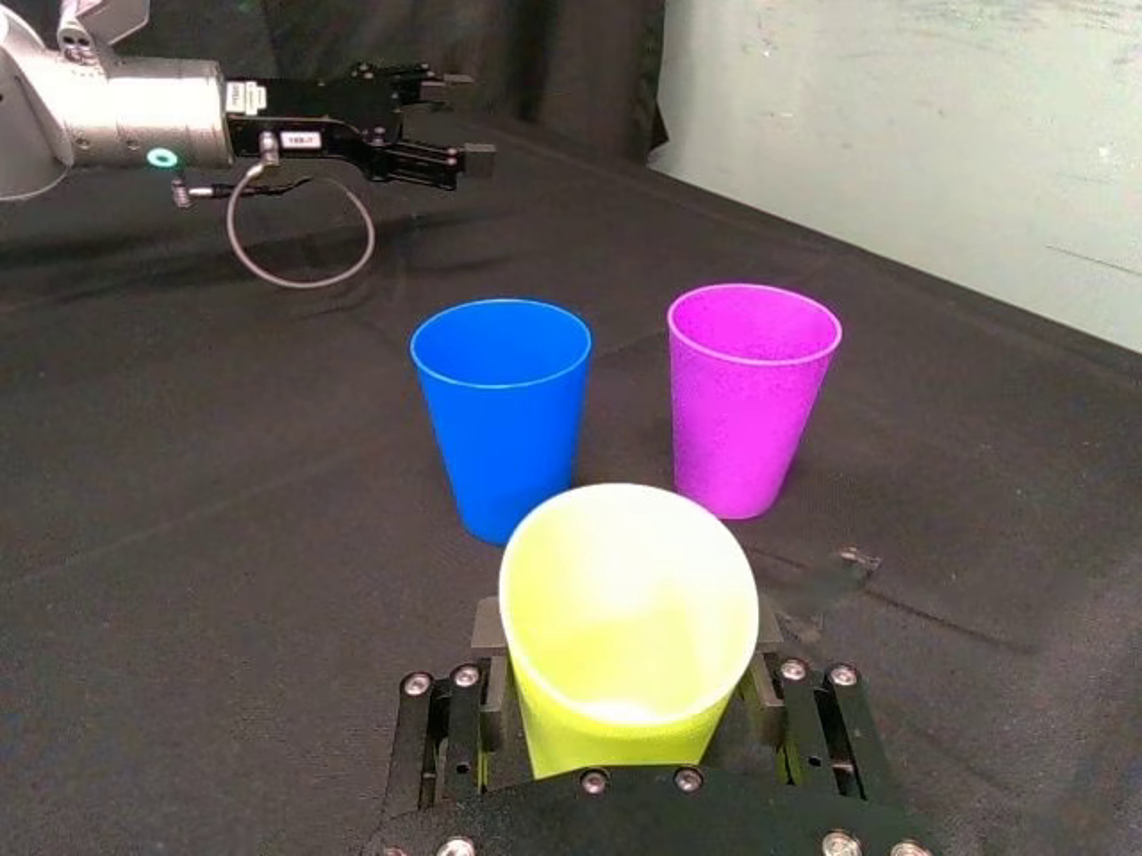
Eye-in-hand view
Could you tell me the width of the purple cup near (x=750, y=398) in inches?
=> ~2.1 inches.
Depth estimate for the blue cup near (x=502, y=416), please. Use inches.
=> ~9.0 inches.
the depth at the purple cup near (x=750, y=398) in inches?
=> ~9.7 inches.
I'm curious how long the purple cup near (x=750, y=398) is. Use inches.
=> ~3.8 inches.
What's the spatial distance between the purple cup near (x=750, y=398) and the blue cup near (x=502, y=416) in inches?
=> ~3.4 inches.
